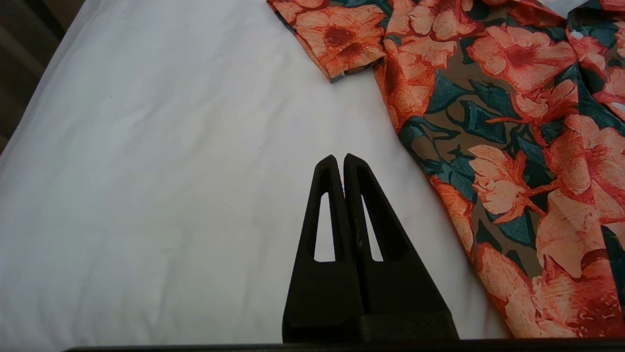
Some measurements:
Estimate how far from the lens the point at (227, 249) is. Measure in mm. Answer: Depth: 269 mm.
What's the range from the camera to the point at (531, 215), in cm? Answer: Maybe 24.9 cm.
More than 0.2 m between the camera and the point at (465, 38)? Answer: Yep.
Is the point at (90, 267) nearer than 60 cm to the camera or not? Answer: Yep.
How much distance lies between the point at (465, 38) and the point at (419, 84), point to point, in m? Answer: approx 0.099 m
